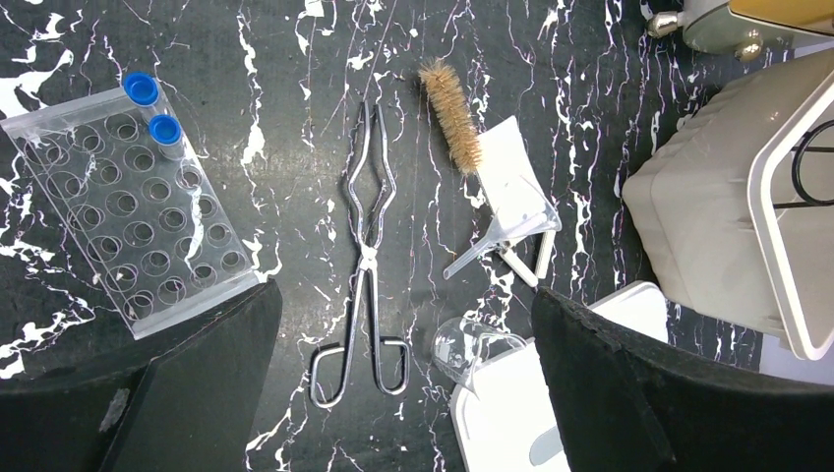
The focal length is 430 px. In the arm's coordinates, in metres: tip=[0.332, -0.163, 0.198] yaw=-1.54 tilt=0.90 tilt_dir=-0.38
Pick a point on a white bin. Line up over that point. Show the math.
White bin: at (740, 253)
Going straight down, the gripper lands at: (292, 248)
Gap right in the picture ≈ 0.355 m
Gap up in the picture ≈ -0.007 m
Picture right, in the arm's axes = (cos(yaw), sin(yaw)) = (cos(-1.54), sin(-1.54)) = (0.031, -1.000)
Picture up, in the arm's axes = (-sin(yaw), cos(yaw)) = (1.000, 0.031)
Move = gap right · picture right + gap up · picture up = 0.355 · (0.031, -1.000) + (-0.007) · (1.000, 0.031) = (0.004, -0.355) m
New position = tip + move = (0.332, -0.163) + (0.004, -0.355) = (0.336, -0.518) m
Distance to move = √(0.004² + (-0.355)²) = 0.355 m
Already lined up (within 0.02 m)? 0.355 ≥ 0.02, so no
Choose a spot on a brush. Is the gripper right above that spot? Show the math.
Brush: at (439, 76)
Going straight down, the gripper lands at: (292, 248)
Gap right in the picture ≈ 0.107 m
Gap up in the picture ≈ 0.131 m
Picture right, in the arm's axes = (cos(yaw), sin(yaw)) = (cos(-1.54), sin(-1.54)) = (0.031, -1.000)
Picture up, in the arm's axes = (-sin(yaw), cos(yaw)) = (1.000, 0.031)
Move = gap right · picture right + gap up · picture up = 0.107 · (0.031, -1.000) + 0.131 · (1.000, 0.031) = (0.134, -0.103) m
New position = tip + move = (0.332, -0.163) + (0.134, -0.103) = (0.466, -0.266) m
Distance to move = √(0.134² + (-0.103)²) = 0.169 m
Lined up (within 0.02 m)? 0.169 ≥ 0.02, so no
